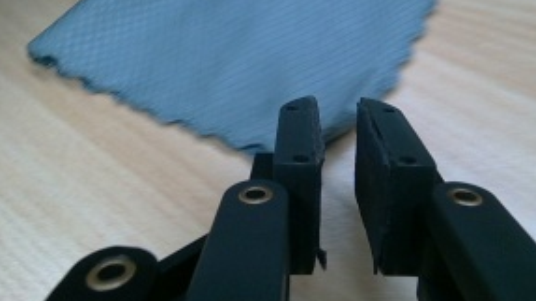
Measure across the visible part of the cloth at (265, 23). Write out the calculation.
Real size ≈ 14.5 cm
Endpoints: (55, 23), (423, 23)
Apparent size = 423 − 55 = 368 px
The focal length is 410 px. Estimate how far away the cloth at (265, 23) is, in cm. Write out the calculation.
Depth = focal length × real size ÷ apparent size = 410 × 14.5 ÷ 368 = 16.2 cm
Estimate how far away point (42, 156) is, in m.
0.131
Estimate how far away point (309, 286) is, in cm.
10.5
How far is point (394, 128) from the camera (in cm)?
8.5
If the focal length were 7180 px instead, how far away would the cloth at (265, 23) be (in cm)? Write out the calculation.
Depth = focal length × real size ÷ apparent size = 7180 × 14.5 ÷ 368 = 282.9 cm
